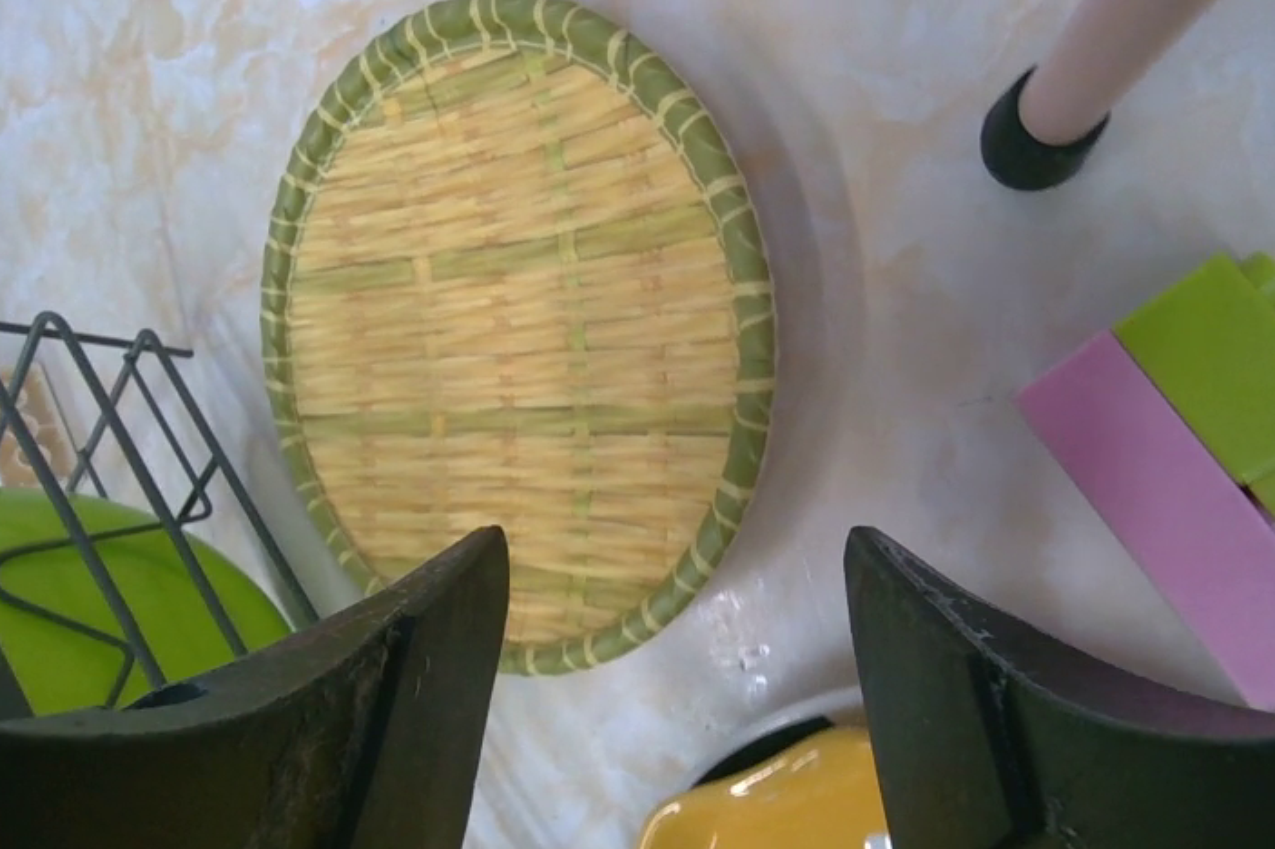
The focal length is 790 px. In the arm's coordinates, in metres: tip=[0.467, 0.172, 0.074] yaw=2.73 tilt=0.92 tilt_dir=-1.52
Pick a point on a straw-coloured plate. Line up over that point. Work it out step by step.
Straw-coloured plate: at (519, 285)
Where the gripper would land: (747, 519)
Error right in the picture ≈ -0.075 m
Error up in the picture ≈ 0.055 m
Picture right, in the arm's axes = (cos(yaw), sin(yaw)) = (cos(2.73), sin(2.73)) = (-0.916, 0.400)
Picture up, in the arm's axes = (-sin(yaw), cos(yaw)) = (-0.400, -0.916)
Move = error right × picture right + error up × picture up = -0.075 × (-0.916, 0.400) + 0.055 × (-0.400, -0.916) = (0.047, -0.080) m
Target = tip + move = (0.467, 0.172) + (0.047, -0.080) = (0.514, 0.092) m
Distance to move = √(0.047² + (-0.080)²) = 0.093 m
Lined up before the move (within 0.02 m)? 0.093 ≥ 0.02, so no
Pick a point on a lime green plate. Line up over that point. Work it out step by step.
Lime green plate: at (66, 664)
Where the gripper would land: (747, 519)
Error right in the picture ≈ -0.183 m
Error up in the picture ≈ -0.050 m
Picture right, in the arm's axes = (cos(yaw), sin(yaw)) = (cos(2.73), sin(2.73)) = (-0.916, 0.400)
Picture up, in the arm's axes = (-sin(yaw), cos(yaw)) = (-0.400, -0.916)
Move = error right × picture right + error up × picture up = -0.183 × (-0.916, 0.400) + (-0.050) × (-0.400, -0.916) = (0.188, -0.027) m
Target = tip + move = (0.467, 0.172) + (0.188, -0.027) = (0.655, 0.145) m
Distance to move = √(0.188² + (-0.027)²) = 0.190 m
Lined up before the move (within 0.02 m)? 0.190 ≥ 0.02, so no
